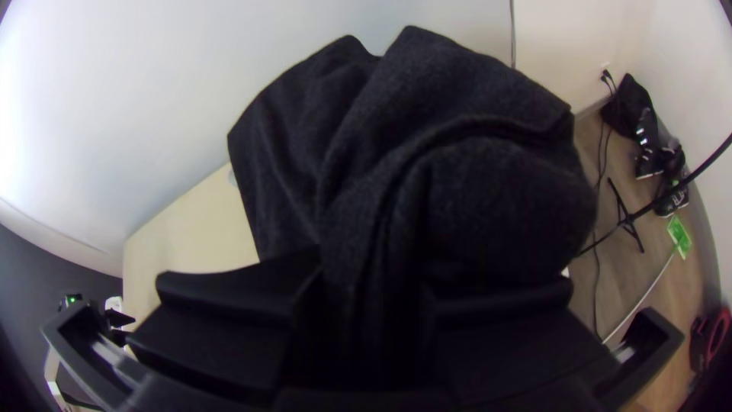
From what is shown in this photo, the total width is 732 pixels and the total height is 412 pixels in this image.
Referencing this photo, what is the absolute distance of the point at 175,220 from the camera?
1.783 ft

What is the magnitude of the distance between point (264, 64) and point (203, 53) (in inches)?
4.56

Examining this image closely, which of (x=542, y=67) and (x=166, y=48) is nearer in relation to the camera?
(x=166, y=48)

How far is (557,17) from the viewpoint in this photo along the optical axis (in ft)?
1.491

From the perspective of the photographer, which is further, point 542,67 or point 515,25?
point 542,67

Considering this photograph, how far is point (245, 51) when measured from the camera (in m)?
0.383

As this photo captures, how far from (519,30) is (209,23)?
660 millimetres

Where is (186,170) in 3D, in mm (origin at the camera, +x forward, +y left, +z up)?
(562, 467, 11)

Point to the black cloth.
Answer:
(472, 100)

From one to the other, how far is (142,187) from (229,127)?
0.377 m

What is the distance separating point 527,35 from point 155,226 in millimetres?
1171

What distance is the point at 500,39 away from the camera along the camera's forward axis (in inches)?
19.72

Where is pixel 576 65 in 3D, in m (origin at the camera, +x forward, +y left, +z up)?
(0.636, -0.736, 0.384)

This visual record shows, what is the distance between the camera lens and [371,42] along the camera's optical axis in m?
0.441

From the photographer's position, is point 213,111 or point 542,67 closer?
point 213,111

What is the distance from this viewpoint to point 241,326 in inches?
1.42

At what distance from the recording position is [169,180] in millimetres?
569

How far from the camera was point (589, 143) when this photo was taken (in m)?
0.963
